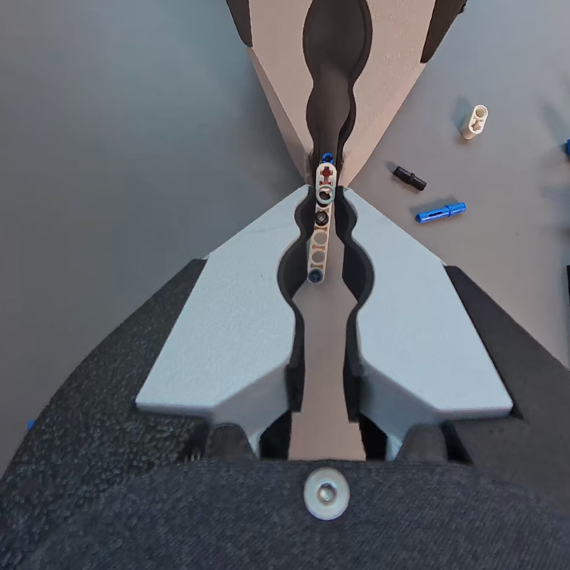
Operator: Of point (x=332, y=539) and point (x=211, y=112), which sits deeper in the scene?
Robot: Point (x=211, y=112).
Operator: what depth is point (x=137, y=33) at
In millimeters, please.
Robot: 170 millimetres.
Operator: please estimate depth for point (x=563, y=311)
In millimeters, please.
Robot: 179 millimetres.
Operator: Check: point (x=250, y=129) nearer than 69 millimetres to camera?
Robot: Nope.
